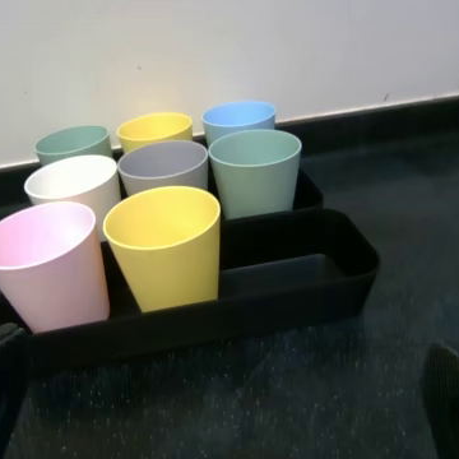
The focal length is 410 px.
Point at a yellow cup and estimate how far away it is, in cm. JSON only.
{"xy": [163, 223], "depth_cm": 29.3}
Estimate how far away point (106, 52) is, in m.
0.429
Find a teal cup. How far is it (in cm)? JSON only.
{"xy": [254, 154], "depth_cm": 37.3}
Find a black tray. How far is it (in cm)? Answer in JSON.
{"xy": [298, 256], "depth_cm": 35.0}
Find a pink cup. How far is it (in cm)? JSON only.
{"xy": [66, 301], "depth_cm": 25.5}
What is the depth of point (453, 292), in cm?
29.7
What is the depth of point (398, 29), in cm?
45.8
